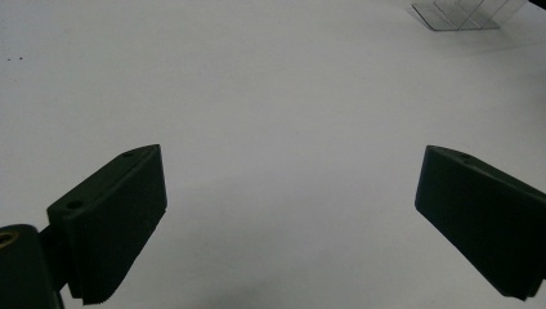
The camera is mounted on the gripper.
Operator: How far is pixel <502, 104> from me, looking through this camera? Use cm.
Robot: Roughly 27.4 cm from the viewpoint.
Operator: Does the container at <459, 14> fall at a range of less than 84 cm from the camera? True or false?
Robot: True
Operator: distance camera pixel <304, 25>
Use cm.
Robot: It's 31.3 cm away.
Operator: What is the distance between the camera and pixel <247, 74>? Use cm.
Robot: Somewhere near 24.4 cm.
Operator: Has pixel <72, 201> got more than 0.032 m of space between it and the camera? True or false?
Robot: True
